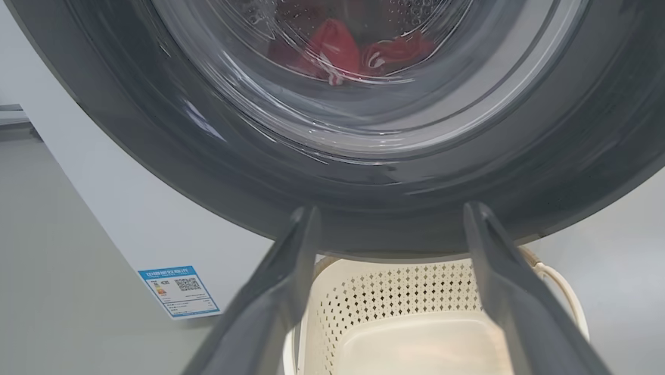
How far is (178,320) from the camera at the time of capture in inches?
18.68

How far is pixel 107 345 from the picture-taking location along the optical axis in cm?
45.0

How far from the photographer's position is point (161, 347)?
1.489 ft

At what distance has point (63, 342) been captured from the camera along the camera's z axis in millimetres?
446
